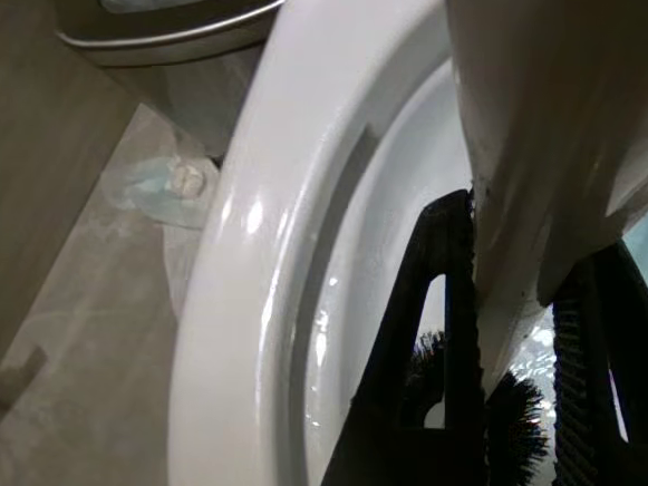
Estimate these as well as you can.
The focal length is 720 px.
I want the depth gap: how far behind the point at (102, 35) is the point at (75, 300), in millimetres? Digits only.
Answer:
292
Can you tell me whether the point at (109, 197) or the point at (270, 398) is closer to the camera?
Answer:
point at (270, 398)
What's the straight distance from the point at (109, 197) over to the point at (369, 97), in millimetres? Digits only.
Answer:
521
If I'm looking through this camera, how far away is the point at (369, 97), in millimetres? Digits only.
Answer:
324
Looking at this photo, what's the depth of the point at (318, 262), in millimetres? Digits only.
Answer:
334
